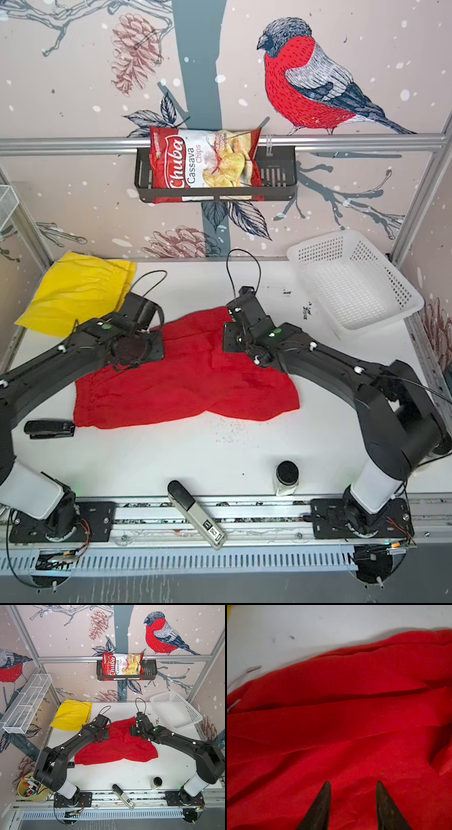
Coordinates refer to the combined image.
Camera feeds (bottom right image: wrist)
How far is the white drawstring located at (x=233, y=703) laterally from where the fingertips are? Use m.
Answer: Should be 0.14 m left.
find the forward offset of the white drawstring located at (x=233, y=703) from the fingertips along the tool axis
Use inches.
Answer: About 3 in, forward only.
